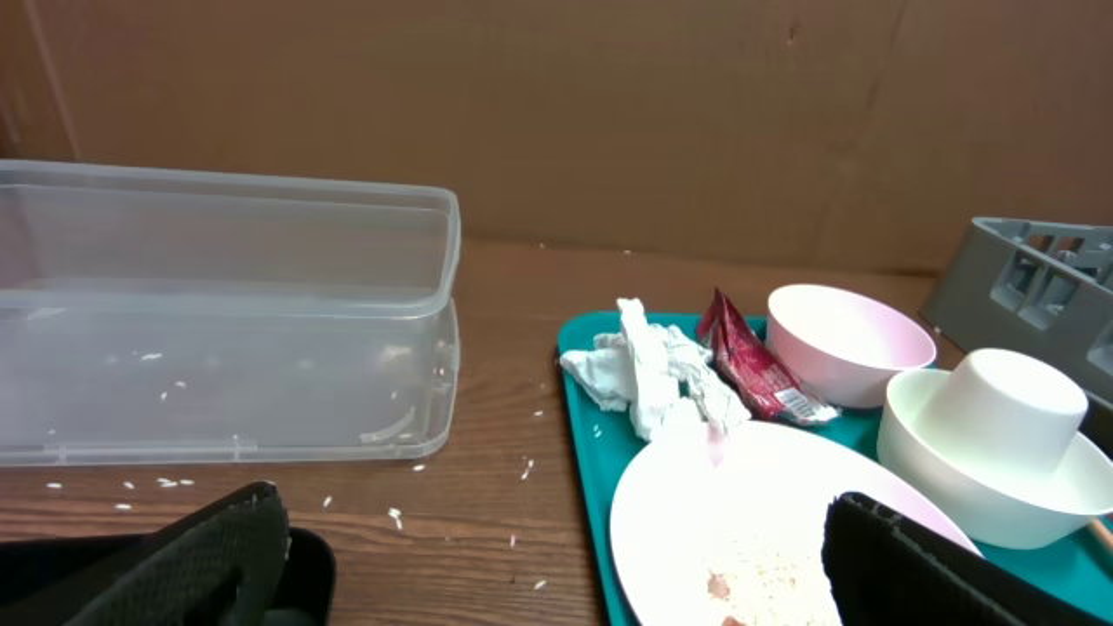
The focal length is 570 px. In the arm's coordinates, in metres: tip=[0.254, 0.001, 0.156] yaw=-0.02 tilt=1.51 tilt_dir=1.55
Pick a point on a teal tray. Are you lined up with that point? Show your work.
Teal tray: at (1068, 567)
Going straight down, the gripper lands: below the picture
Gap right in the picture ≈ 0.301 m
Gap up in the picture ≈ 0.135 m
Picture right, in the arm's axes = (cos(yaw), sin(yaw)) = (cos(-0.02), sin(-0.02)) = (1.000, -0.020)
Picture up, in the arm's axes = (-sin(yaw), cos(yaw)) = (0.020, 1.000)
Move = gap right * picture right + gap up * picture up = 0.301 * (1.000, -0.020) + 0.135 * (0.020, 1.000) = (0.304, 0.129) m
Target = tip + move = (0.254, 0.001) + (0.304, 0.129) = (0.558, 0.130) m
Length of the move = sqrt(0.304^2 + 0.129^2) = 0.330 m
Lined up (within 0.02 m)? 0.330 >= 0.02, so no
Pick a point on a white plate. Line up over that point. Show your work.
White plate: at (786, 470)
Going straight down, the gripper lands: below the picture
Gap right in the picture ≈ 0.149 m
Gap up in the picture ≈ 0.171 m
Picture right, in the arm's axes = (cos(yaw), sin(yaw)) = (cos(-0.02), sin(-0.02)) = (1.000, -0.020)
Picture up, in the arm's axes = (-sin(yaw), cos(yaw)) = (0.020, 1.000)
Move = gap right * picture right + gap up * picture up = 0.149 * (1.000, -0.020) + 0.171 * (0.020, 1.000) = (0.152, 0.168) m
Target = tip + move = (0.254, 0.001) + (0.152, 0.168) = (0.406, 0.169) m
Length of the move = sqrt(0.152^2 + 0.168^2) = 0.227 m
Lined up before moving (within 0.02 m)? 0.227 >= 0.02, so no
